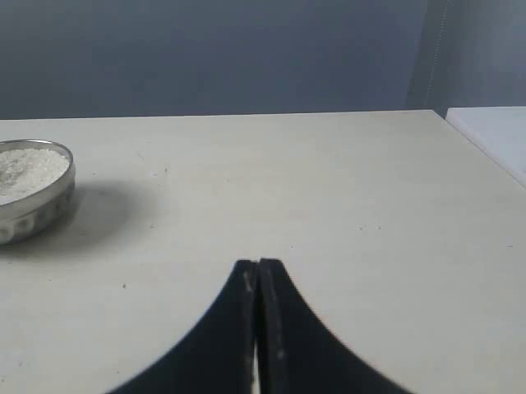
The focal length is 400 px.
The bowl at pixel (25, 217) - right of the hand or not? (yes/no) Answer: no
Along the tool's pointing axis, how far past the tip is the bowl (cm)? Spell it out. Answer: twenty-three centimetres
